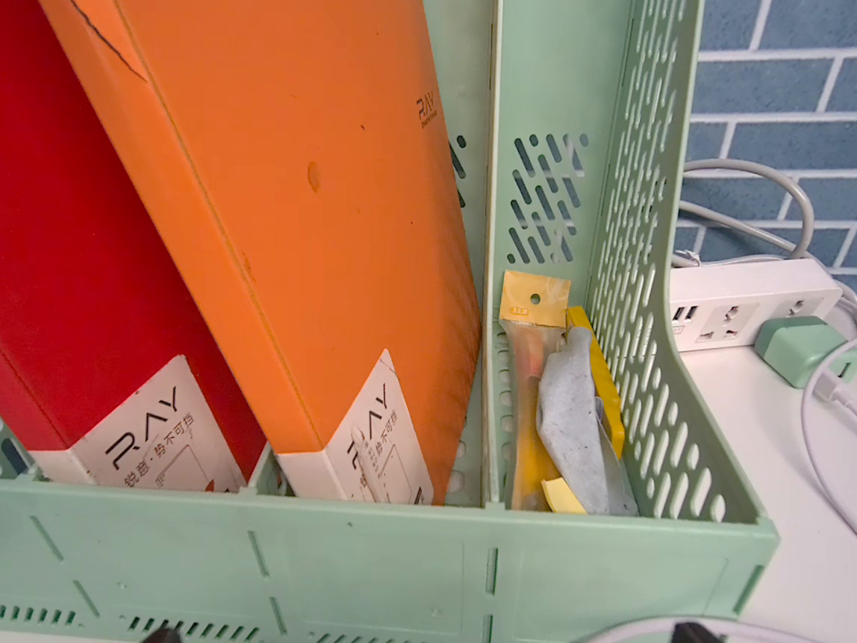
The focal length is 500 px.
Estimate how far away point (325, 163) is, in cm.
17.6
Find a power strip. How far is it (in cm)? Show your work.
Pixel: (728, 299)
Edge pixels: (751, 262), (758, 332)
Span in the image = √((758 − 751)² + (332 − 262)²) = 70 px
Physical span ≈ 4.7 cm
Depth = focal length × physical span ÷ span in the image = 500 × 4.7 ÷ 70 = 33.6 cm
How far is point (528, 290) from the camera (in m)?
0.383
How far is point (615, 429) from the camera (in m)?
0.273
